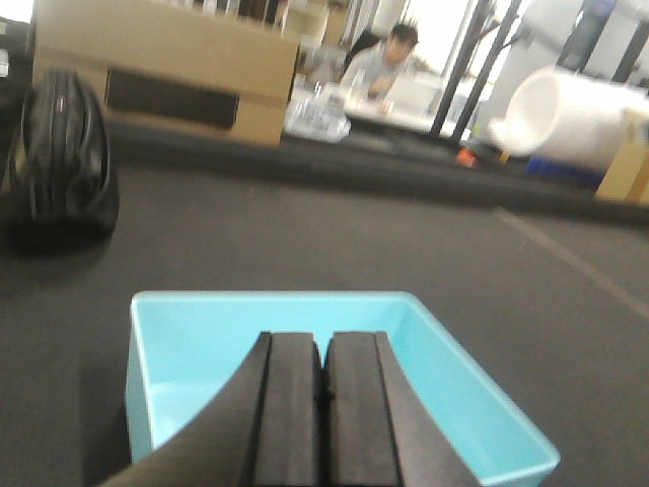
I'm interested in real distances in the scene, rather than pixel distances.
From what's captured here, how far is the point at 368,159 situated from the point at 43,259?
0.758 meters

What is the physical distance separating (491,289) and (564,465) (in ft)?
1.289

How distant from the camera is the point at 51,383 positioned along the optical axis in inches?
17.29

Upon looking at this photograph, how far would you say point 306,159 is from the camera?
110.3 centimetres

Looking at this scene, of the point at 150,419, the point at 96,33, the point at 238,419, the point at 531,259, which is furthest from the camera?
the point at 531,259

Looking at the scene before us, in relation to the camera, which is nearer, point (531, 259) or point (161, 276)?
point (161, 276)

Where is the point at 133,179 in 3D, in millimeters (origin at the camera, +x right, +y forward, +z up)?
(-335, 929, 83)

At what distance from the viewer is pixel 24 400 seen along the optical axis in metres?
0.416

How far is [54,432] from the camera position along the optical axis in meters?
0.395

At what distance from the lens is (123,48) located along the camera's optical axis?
843mm

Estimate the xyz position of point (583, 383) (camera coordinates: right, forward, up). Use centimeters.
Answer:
(36.5, 67.1, -21.5)

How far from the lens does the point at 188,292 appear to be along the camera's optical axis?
0.613 meters

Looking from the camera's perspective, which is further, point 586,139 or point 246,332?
point 586,139

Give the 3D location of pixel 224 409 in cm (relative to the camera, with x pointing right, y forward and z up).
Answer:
(-1.4, 8.1, -3.1)

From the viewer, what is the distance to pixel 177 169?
1.026m

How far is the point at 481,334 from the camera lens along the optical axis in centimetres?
71.9

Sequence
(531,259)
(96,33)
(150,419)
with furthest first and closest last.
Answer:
(531,259), (96,33), (150,419)

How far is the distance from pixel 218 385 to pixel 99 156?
33.8 centimetres

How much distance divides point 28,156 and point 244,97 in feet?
1.432

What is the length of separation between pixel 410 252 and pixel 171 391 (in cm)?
57.5

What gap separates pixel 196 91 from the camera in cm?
91.5

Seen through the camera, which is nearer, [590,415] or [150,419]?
[150,419]

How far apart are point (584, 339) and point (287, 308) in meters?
0.554
